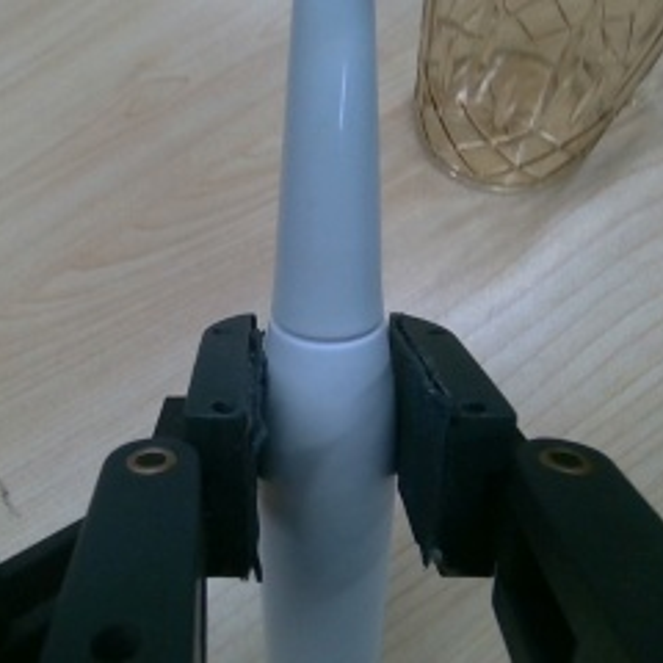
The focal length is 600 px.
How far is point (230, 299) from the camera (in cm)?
22.9
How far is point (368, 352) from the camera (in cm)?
8.9
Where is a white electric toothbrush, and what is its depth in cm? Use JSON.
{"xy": [324, 490], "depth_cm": 9.4}
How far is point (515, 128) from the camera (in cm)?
19.5
